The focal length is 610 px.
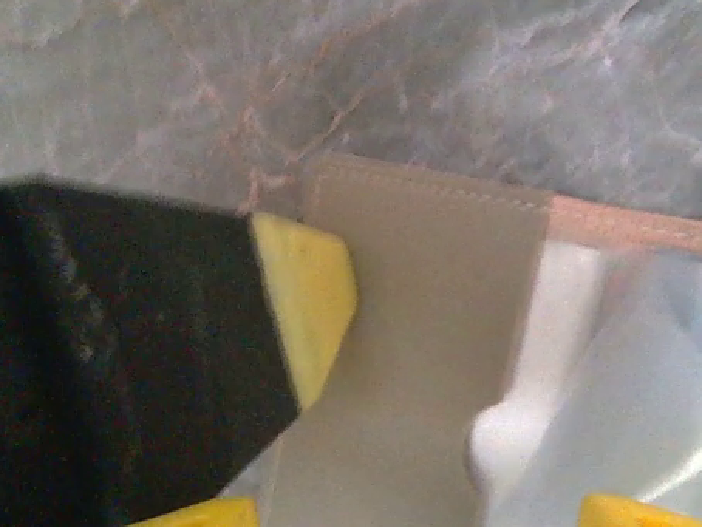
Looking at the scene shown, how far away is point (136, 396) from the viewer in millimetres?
88

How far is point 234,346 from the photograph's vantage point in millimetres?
98

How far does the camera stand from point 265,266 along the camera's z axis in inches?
4.04

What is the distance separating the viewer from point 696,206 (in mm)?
99

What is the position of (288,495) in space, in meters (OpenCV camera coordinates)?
(-0.017, 0.062, 0.161)

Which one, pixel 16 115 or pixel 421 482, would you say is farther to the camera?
pixel 16 115

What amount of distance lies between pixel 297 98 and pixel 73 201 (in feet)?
0.24

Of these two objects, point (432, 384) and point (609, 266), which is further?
point (432, 384)

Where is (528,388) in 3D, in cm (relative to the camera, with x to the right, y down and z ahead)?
(3.6, 2.6, 11.9)

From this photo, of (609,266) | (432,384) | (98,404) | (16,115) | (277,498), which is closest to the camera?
(98,404)

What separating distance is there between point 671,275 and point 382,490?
0.08 meters

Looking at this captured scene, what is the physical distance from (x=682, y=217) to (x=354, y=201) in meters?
0.07

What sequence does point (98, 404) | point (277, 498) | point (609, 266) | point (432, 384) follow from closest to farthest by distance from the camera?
point (98, 404), point (609, 266), point (432, 384), point (277, 498)

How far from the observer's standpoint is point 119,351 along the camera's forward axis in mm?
87

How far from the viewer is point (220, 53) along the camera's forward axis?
16.0 centimetres

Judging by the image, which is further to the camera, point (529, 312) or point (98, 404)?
point (529, 312)

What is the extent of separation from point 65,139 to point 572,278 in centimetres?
16.4

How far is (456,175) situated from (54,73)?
0.470 ft

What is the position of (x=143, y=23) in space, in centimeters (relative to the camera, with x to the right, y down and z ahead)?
(-5.7, -6.5, 17.5)

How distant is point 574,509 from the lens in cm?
11.0

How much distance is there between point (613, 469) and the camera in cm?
10.5

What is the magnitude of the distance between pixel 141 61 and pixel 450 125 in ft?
0.32

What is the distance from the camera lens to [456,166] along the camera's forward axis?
0.408 feet
